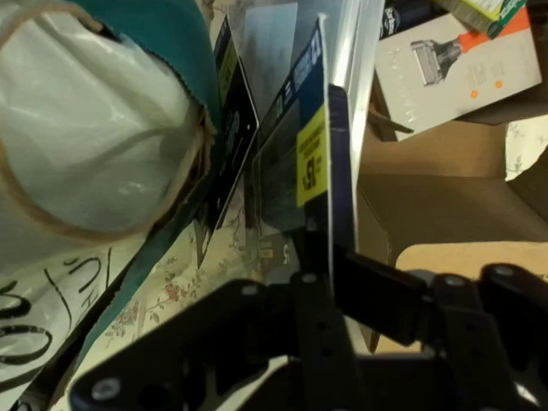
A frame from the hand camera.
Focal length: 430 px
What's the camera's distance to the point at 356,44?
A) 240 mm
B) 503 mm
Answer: A
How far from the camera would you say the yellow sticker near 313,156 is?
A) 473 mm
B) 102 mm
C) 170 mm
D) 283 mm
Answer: C
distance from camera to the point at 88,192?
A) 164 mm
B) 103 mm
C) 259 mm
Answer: A
